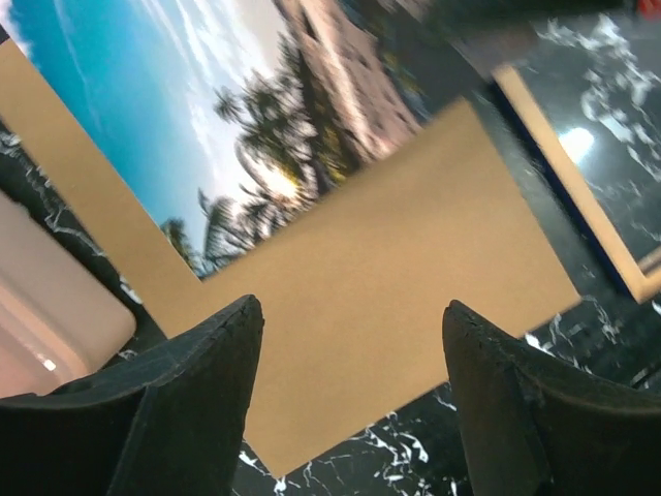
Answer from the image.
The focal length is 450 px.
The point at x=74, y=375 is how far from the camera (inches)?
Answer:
Seen from the camera, the point at x=74, y=375 lies at a depth of 10.4 inches.
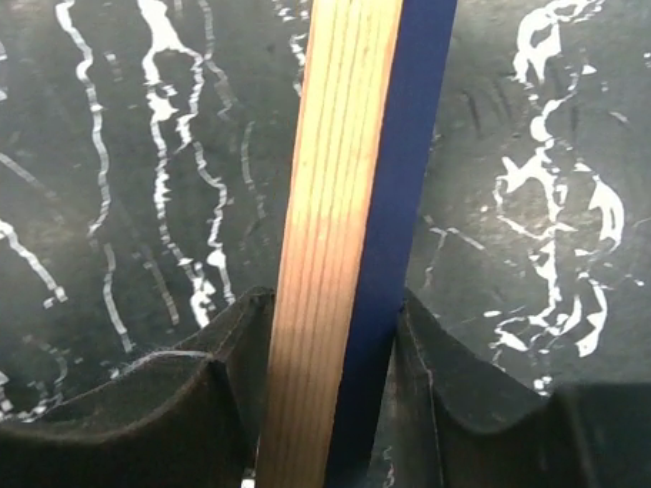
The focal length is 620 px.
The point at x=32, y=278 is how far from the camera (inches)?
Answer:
Seen from the camera, the point at x=32, y=278 lies at a depth of 11.7 inches.
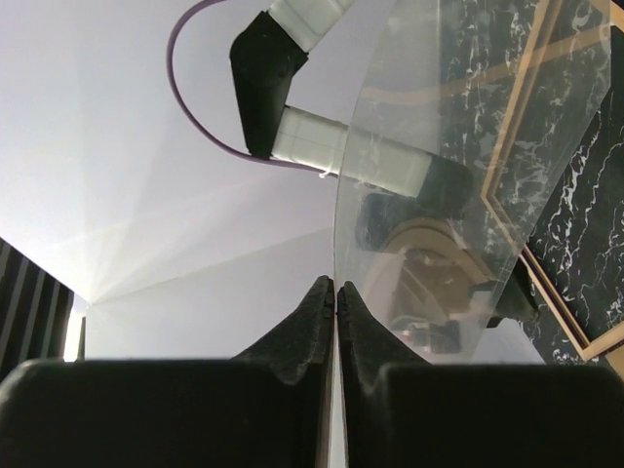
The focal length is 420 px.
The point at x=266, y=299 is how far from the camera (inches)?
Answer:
Seen from the camera, the point at x=266, y=299 lies at a depth of 41.5 inches.
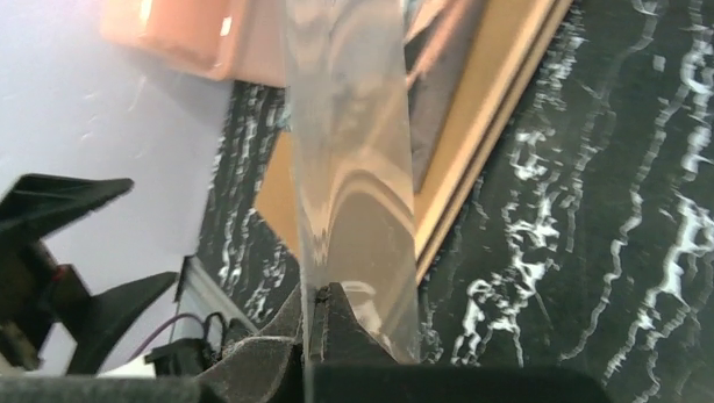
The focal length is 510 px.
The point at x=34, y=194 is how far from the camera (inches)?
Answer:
Seen from the camera, the point at x=34, y=194 lies at a depth of 13.7 inches.
